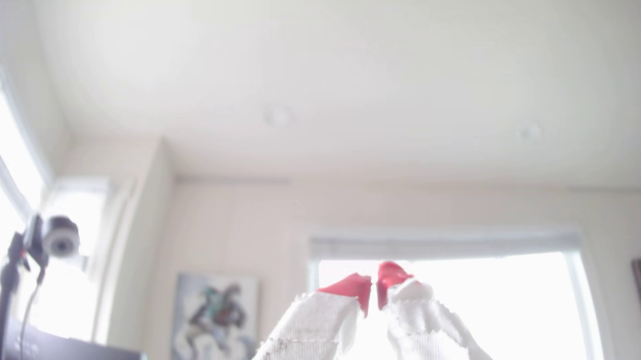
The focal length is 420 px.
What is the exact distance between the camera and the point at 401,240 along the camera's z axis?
1.725 metres

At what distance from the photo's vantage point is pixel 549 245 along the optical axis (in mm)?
1737

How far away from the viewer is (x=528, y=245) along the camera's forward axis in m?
1.740

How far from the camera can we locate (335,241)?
5.630 feet

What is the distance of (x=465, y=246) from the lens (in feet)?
5.683
